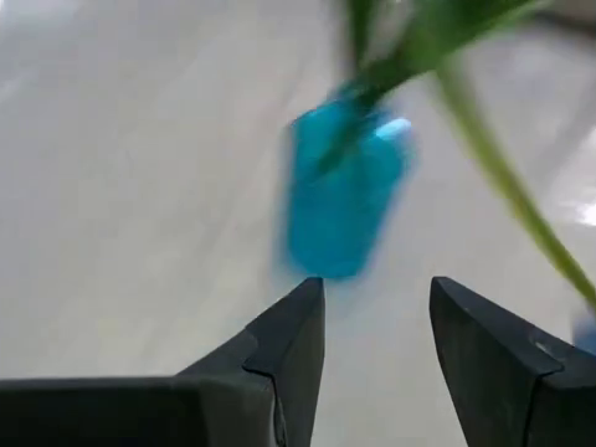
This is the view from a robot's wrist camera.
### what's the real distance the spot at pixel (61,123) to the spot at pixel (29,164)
1.8 inches

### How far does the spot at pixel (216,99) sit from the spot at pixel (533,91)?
14.6 inches

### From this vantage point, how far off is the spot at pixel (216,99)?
14.3 inches

